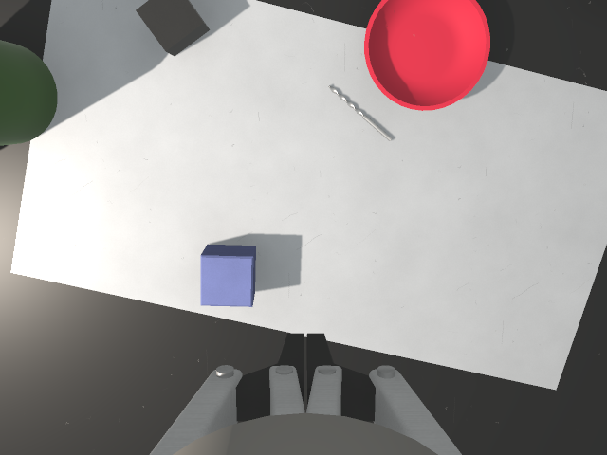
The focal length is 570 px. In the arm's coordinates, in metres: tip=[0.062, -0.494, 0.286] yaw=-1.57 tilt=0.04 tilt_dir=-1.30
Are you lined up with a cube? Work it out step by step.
Cube: pixel (228, 275)
Spot straight below the gripper: (293, 213)
Error right in the picture ≈ -0.046 m
Error up in the picture ≈ -0.037 m
Picture right, in the arm's axes = (cos(yaw), sin(yaw)) = (cos(-1.57), sin(-1.57)) = (0.001, -1.000)
Picture up, in the arm's axes = (-sin(yaw), cos(yaw)) = (1.000, 0.001)
Move = error right × picture right + error up × picture up = -0.046 × (0.001, -1.000) + (-0.037) × (1.000, 0.001) = (-0.037, 0.046) m
Goal = tip + move = (0.062, -0.494) + (-0.037, 0.046) = (0.025, -0.448) m
Length of the move = √((-0.037)² + 0.046²) = 0.059 m
Lined up (within 0.02 m)? 0.059 ≥ 0.02, so no
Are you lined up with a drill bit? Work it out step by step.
Drill bit: pixel (363, 116)
Spot straight below the gripper: (293, 213)
Error right in the picture ≈ 0.051 m
Error up in the picture ≈ 0.070 m
Picture right, in the arm's axes = (cos(yaw), sin(yaw)) = (cos(-1.57), sin(-1.57)) = (0.001, -1.000)
Picture up, in the arm's axes = (-sin(yaw), cos(yaw)) = (1.000, 0.001)
Move = error right × picture right + error up × picture up = 0.051 × (0.001, -1.000) + 0.070 × (1.000, 0.001) = (0.070, -0.051) m
Goal = tip + move = (0.062, -0.494) + (0.070, -0.051) = (0.132, -0.545) m
Length of the move = √(0.070² + (-0.051)²) = 0.087 m
Lined up (within 0.02 m)? 0.087 ≥ 0.02, so no
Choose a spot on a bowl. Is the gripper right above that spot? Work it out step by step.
Bowl: pixel (427, 50)
Spot straight below the gripper: (293, 213)
Error right in the picture ≈ 0.094 m
Error up in the picture ≈ 0.115 m
Picture right, in the arm's axes = (cos(yaw), sin(yaw)) = (cos(-1.57), sin(-1.57)) = (0.001, -1.000)
Picture up, in the arm's axes = (-sin(yaw), cos(yaw)) = (1.000, 0.001)
Move = error right × picture right + error up × picture up = 0.094 × (0.001, -1.000) + 0.115 × (1.000, 0.001) = (0.115, -0.094) m
Goal = tip + move = (0.062, -0.494) + (0.115, -0.094) = (0.177, -0.588) m
Length of the move = √(0.115² + (-0.094)²) = 0.149 m
Lined up (within 0.02 m)? 0.149 ≥ 0.02, so no
